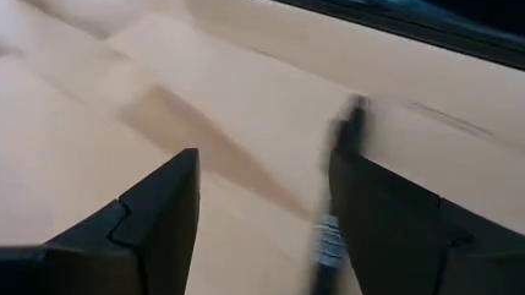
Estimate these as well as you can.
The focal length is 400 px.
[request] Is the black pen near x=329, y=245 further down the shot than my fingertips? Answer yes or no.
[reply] yes
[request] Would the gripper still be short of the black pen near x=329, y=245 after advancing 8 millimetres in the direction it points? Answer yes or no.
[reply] yes
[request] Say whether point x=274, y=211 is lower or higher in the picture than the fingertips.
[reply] lower
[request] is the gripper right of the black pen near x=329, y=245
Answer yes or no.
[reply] no
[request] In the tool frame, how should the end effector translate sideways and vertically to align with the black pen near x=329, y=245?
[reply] 24 millimetres to the right, 42 millimetres down
